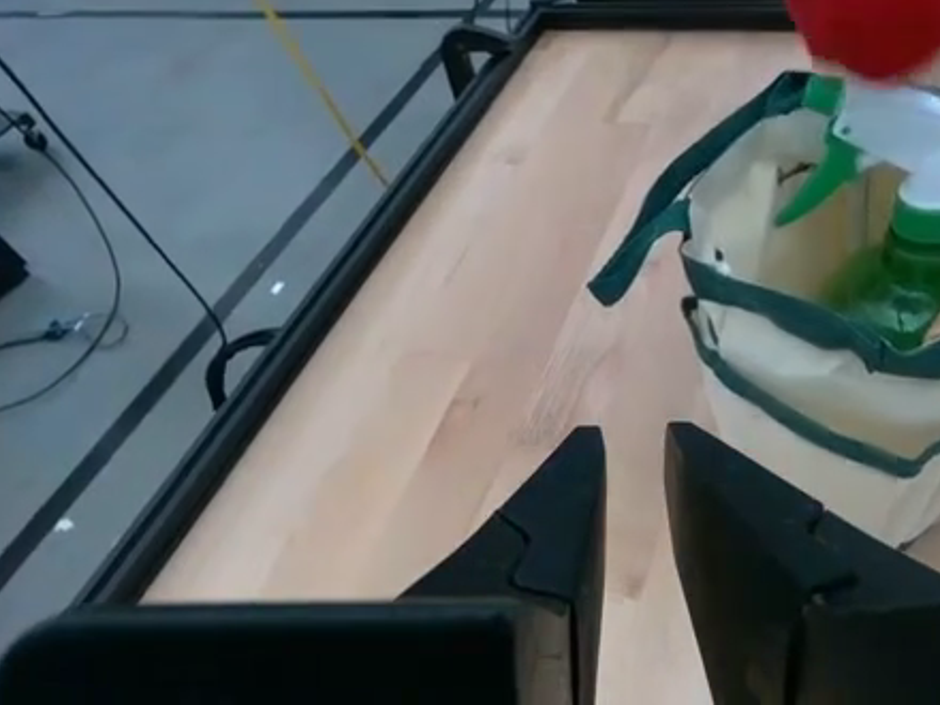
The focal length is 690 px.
range to the green spray bottle at pixel (915, 236): 29.6 cm
lateral correction for the green spray bottle at pixel (915, 236): right
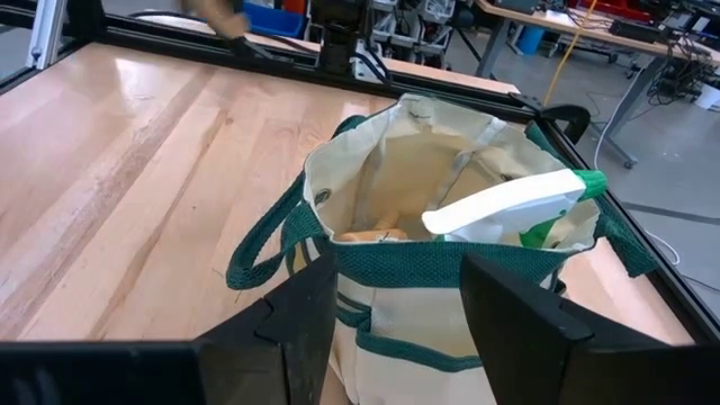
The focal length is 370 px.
range to the spray bottle: 16.8 cm
lateral correction for the spray bottle: right
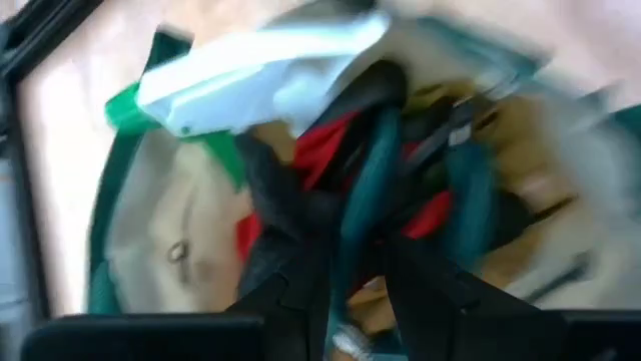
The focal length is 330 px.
range to the red glove at pixel (318, 145): 12.2 cm
lateral correction for the red glove at pixel (318, 145): left
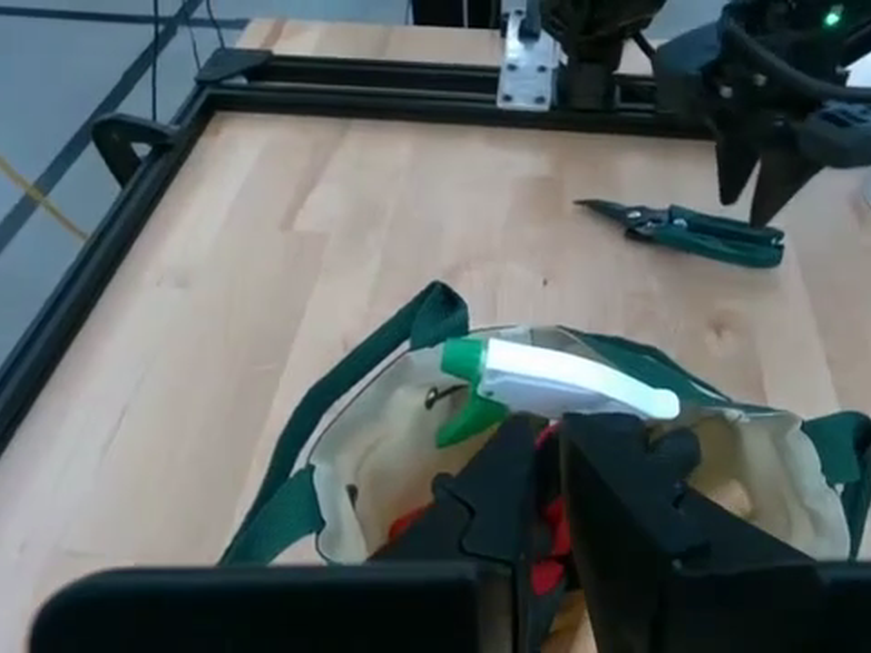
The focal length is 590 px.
range to the green-and-white spray bottle: 21.7 cm
lateral correction for the green-and-white spray bottle: right
